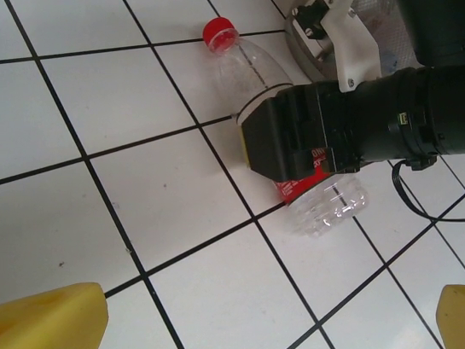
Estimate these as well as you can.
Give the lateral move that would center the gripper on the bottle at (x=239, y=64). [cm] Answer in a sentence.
The horizontal offset in the image from the tool tip to the bottle at (x=239, y=64) is 3.1 centimetres left.

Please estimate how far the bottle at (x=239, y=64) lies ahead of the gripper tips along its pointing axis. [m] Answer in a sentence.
The fingertips would come level with the bottle at (x=239, y=64) after a forward move of 0.282 metres.

